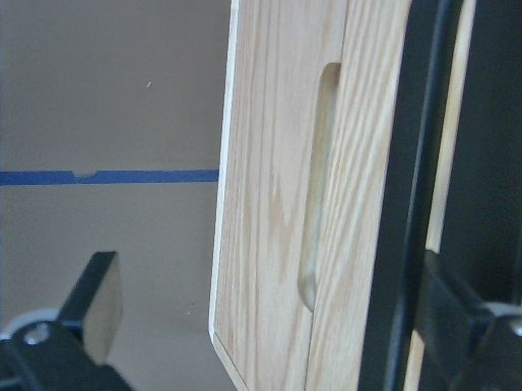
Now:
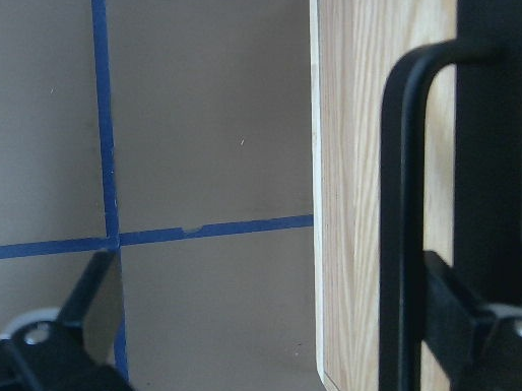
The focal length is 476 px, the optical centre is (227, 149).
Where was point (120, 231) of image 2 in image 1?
[0, 168]
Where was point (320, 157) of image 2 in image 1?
[230, 109]
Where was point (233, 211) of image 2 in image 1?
[131, 159]
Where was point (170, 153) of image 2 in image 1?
[64, 87]
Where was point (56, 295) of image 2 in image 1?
out of view
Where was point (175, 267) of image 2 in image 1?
[61, 214]
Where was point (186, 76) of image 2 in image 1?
[89, 3]
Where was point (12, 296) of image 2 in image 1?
out of view
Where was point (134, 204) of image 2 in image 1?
[18, 140]
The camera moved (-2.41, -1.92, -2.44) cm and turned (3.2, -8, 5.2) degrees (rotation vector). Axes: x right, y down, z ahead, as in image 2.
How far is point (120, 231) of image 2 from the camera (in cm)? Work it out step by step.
In image 1: (0, 168)
Lens distortion: small
With the camera's turn undone = (0, 168) rotated by (-3.2, 8, -5.2) degrees = (80, 210)
Parallax in x = 80 - 120 = -40 px
Pixels from centre = 80 - 227 = -147 px
Depth = (focal length * move right - pixels from centre * move ahead) / parallax = (476 * (-2.41) - (-147) * (-2.44)) / (-40) = (-1147.16 - 358.68) / (-40) = -1505.84 / (-40) = 37.6 cm
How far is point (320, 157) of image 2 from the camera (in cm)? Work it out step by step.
In image 1: (230, 109)
Lens distortion: small
With the camera's turn undone = (230, 109) rotated by (-3.2, 8, -5.2) degrees = (294, 132)
Parallax in x = 294 - 320 = -26 px
Pixels from centre = 294 - 227 = 67 px
Depth = (focal length * move right - pixels from centre * move ahead) / parallax = (476 * (-2.41) - 67 * (-2.44)) / (-26) = (-1147.16 - (-163.48)) / (-26) = -983.68 / (-26) = 37.8 cm
